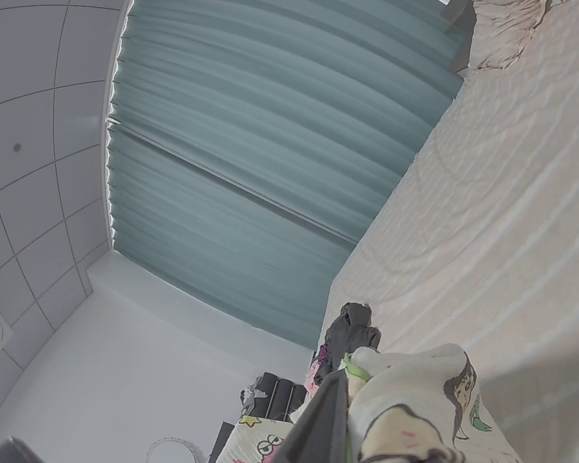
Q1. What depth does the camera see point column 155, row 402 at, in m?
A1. 2.096

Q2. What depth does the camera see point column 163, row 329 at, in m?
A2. 2.545

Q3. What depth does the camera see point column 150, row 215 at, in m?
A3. 2.409

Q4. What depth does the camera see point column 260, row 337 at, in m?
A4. 2.679

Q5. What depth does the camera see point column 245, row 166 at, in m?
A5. 1.844

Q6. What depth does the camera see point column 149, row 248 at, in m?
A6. 2.661

